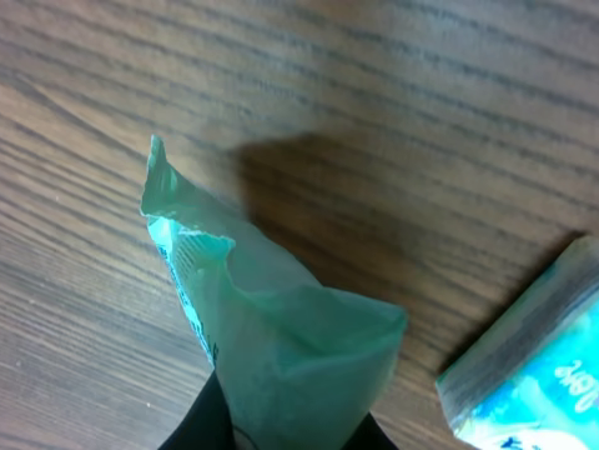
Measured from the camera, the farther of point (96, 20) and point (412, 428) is point (412, 428).
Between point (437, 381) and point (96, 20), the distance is 16.6 cm.
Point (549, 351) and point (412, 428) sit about 7.5 cm from each other.
